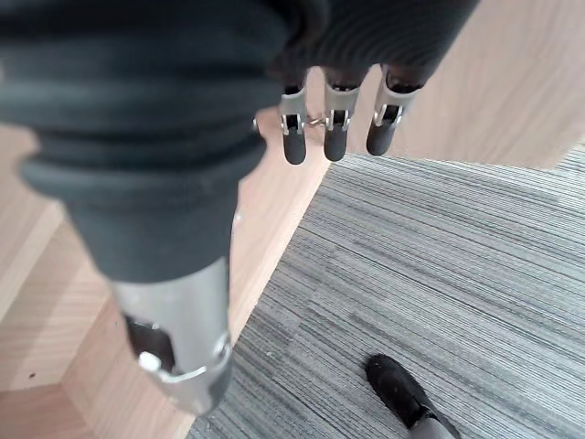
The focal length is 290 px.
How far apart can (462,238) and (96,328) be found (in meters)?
0.825

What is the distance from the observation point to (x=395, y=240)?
2.130 ft

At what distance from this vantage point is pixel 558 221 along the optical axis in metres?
0.563

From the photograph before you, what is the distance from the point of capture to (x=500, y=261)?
57.0cm

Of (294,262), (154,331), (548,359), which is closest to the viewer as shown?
(154,331)

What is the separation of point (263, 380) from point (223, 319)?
0.611m

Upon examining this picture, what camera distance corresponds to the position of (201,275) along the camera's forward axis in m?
0.072

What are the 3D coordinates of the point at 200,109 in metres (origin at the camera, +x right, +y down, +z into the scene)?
(-0.014, -0.023, 0.053)

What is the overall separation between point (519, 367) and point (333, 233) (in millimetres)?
419

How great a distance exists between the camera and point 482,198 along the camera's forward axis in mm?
629

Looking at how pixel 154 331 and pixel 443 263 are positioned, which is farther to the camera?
pixel 443 263

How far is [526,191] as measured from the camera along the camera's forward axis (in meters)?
0.606

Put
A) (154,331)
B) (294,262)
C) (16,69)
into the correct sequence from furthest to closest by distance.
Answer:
(294,262) → (154,331) → (16,69)

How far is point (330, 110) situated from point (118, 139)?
0.128 meters

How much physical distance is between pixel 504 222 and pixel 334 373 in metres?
0.465

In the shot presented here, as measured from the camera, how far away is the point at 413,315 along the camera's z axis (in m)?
0.580

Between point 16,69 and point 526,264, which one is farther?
point 526,264

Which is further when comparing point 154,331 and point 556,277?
point 556,277

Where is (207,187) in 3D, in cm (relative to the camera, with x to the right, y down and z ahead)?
(-1.5, -1.0, 6.1)

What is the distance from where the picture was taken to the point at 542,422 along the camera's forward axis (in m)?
0.462

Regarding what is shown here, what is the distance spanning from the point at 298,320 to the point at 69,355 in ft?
1.655

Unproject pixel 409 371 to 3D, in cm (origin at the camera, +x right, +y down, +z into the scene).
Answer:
(24.7, 26.0, 54.7)

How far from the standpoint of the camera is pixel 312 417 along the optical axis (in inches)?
22.47
